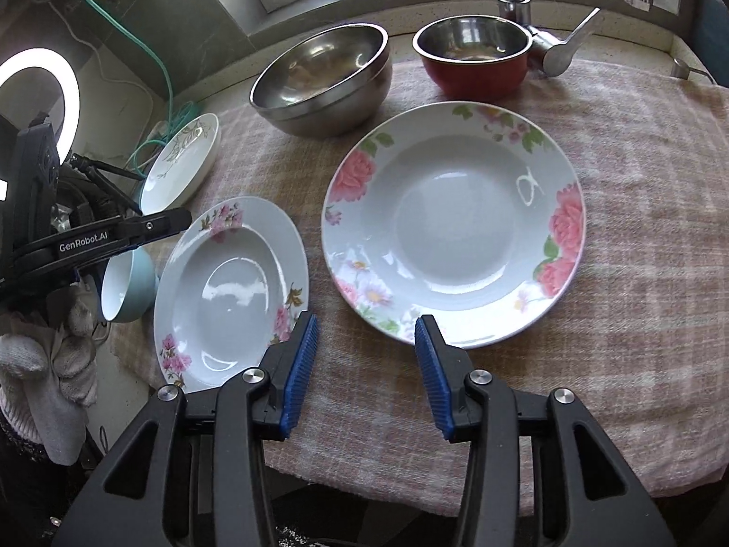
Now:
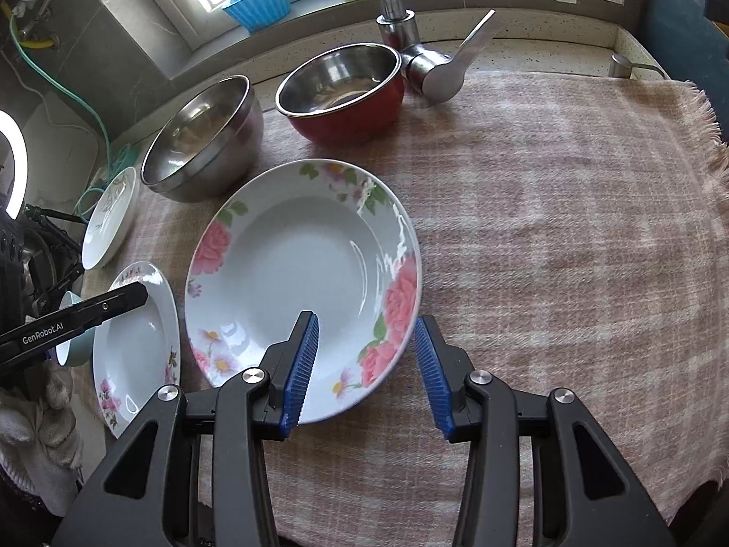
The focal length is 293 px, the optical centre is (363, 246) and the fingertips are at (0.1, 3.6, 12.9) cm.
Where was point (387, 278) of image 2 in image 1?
[545, 209]
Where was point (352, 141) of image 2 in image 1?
[485, 97]
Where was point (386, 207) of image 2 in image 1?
[543, 147]
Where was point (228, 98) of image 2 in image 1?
[348, 45]
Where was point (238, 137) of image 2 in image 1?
[376, 79]
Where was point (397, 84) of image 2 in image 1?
[526, 54]
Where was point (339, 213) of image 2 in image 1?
[492, 151]
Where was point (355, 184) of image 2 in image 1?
[511, 127]
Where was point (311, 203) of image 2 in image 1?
[462, 142]
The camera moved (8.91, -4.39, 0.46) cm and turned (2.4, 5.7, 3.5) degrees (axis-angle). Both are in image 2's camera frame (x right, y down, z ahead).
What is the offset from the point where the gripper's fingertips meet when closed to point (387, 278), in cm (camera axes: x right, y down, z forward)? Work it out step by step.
Same point in image 1: (545, 209)
Lens distortion: too large to triangulate
Estimated depth ≈ 17.0 cm
Right of the camera = (x - centre x) * depth / focal length = (387 - 363) * 17.0 / 293 = 1.4 cm
Down from the camera = (y - centre y) * depth / focal length = (278 - 246) * 17.0 / 293 = 1.9 cm
From the fingertips = (right, down, depth) - fingertips = (1.4, 1.9, 17.0) - (0.1, 3.6, 12.9) = (1.3, -1.7, 4.1) cm
Would the fingertips close on that exact spot? no
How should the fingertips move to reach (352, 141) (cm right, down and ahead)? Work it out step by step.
Same point in image 1: (485, 97)
Lens distortion: too large to triangulate
Estimated depth ≈ 22.5 cm
Right of the camera ≈ -0.9 cm
Down from the camera ≈ -8.4 cm
From the fingertips = (right, down, depth) - fingertips = (-0.9, -8.4, 22.5) - (0.1, 3.6, 12.9) = (-1.0, -12.0, 9.6) cm
Would the fingertips close on that exact spot? no
